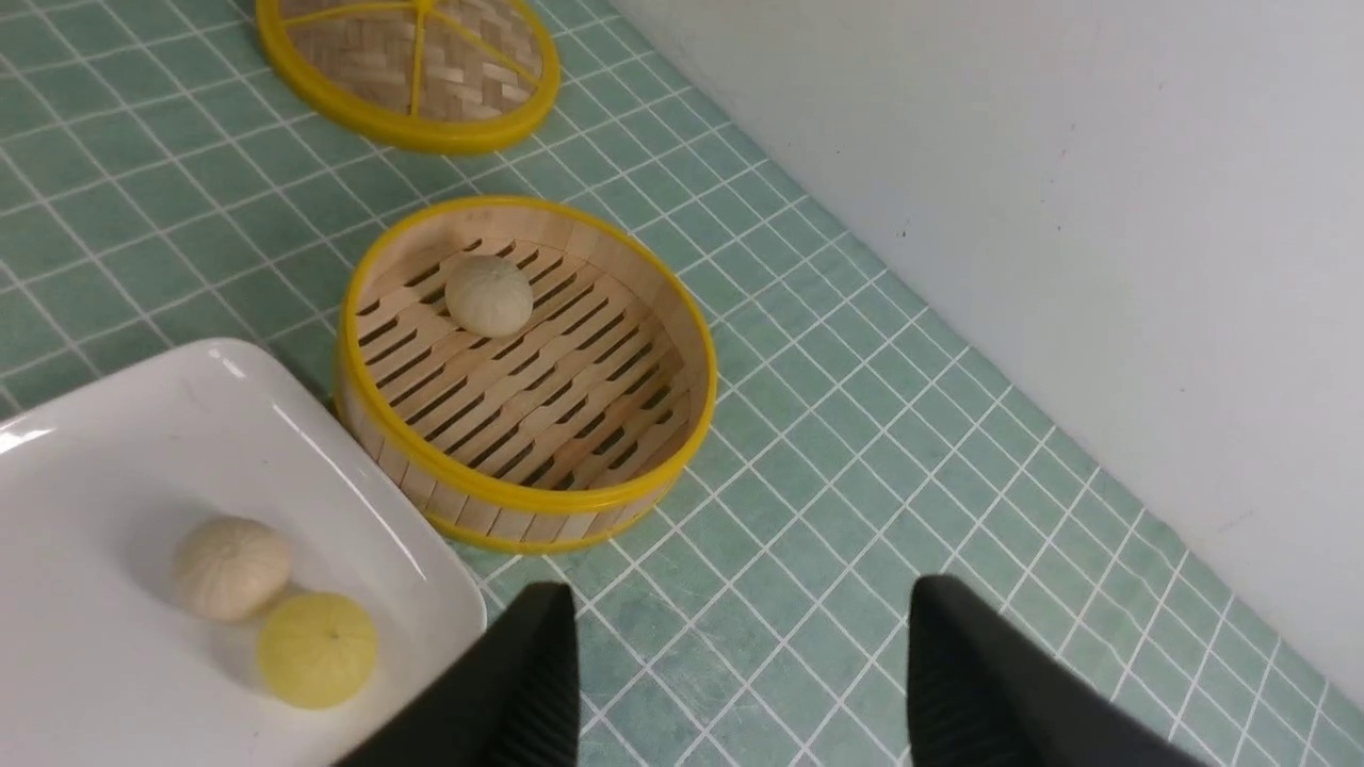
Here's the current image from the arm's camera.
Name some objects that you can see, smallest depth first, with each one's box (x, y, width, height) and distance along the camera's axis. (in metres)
- yellow ball: [257, 592, 120, 117], 0.446 m
- white tray: [0, 341, 486, 426], 0.490 m
- bamboo steamer basket: [336, 197, 381, 356], 0.591 m
- woven bamboo lid: [257, 0, 304, 153], 0.735 m

